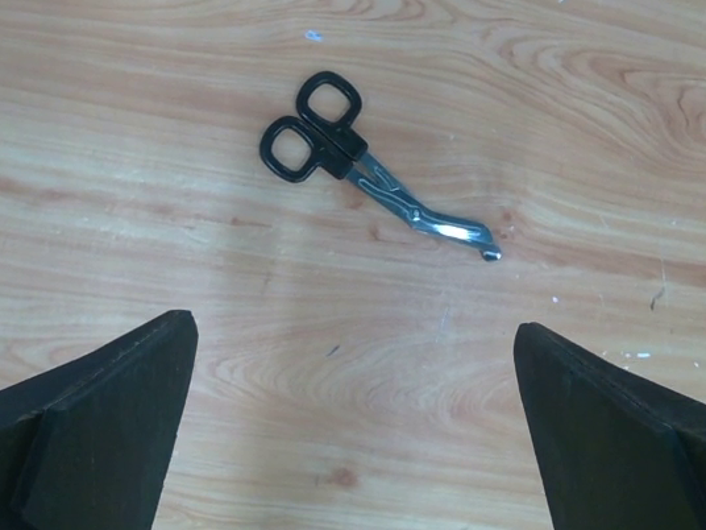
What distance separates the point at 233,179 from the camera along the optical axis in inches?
11.93

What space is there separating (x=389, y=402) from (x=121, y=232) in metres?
0.17

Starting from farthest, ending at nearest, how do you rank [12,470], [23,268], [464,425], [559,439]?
[464,425] > [23,268] > [559,439] > [12,470]

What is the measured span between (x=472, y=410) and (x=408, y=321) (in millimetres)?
67

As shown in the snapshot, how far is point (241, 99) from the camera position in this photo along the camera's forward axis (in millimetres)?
300

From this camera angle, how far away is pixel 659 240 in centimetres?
34.4

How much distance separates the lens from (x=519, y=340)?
145 mm

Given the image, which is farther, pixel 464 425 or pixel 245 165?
pixel 464 425

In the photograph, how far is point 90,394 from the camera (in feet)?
0.30

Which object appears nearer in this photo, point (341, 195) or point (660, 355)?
point (341, 195)

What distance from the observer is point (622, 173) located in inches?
13.21

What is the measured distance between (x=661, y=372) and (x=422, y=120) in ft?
0.71

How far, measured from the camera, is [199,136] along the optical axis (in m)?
0.30

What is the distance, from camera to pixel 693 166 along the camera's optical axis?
1.123 ft

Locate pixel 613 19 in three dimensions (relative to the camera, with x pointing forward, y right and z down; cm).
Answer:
(32.6, 15.1, -14.3)

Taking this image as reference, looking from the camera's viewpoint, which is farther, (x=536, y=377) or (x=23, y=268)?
(x=23, y=268)

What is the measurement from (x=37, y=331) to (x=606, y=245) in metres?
0.32

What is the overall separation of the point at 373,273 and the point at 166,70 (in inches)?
6.04

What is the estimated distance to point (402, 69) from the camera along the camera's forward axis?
0.31 meters

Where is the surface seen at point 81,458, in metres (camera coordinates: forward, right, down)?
(0.090, -0.043, 0.030)

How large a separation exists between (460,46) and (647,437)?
27.6 cm

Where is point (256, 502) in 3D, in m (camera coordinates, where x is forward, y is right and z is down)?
(0.322, -0.055, 0.134)

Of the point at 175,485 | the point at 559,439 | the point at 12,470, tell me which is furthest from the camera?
the point at 175,485
